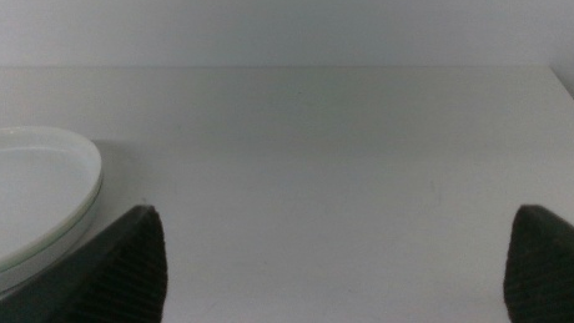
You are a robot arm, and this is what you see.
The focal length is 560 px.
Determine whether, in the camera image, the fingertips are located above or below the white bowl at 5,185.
In the camera image, the fingertips are below the white bowl at 5,185.
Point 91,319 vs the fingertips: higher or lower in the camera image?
Point 91,319 is lower in the camera image.
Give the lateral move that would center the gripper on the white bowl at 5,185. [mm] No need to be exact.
About 245 millimetres left.
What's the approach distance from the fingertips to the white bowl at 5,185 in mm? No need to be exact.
296 millimetres from the fingertips.
